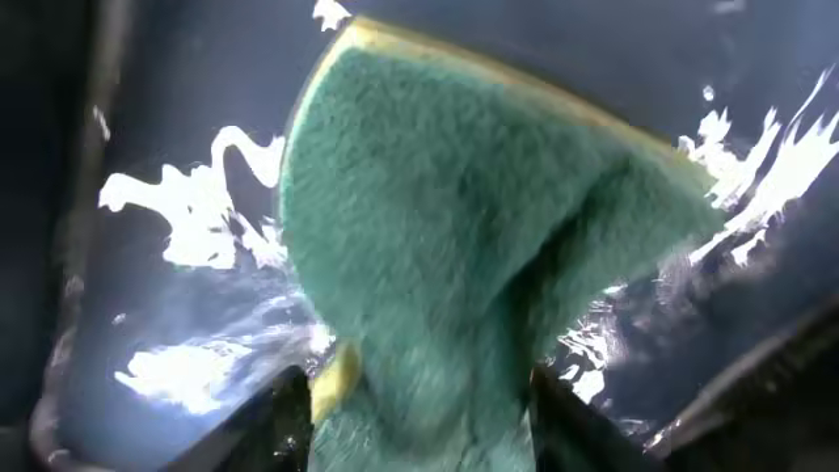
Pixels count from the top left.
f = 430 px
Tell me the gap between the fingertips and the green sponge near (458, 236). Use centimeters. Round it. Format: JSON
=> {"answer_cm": 4}
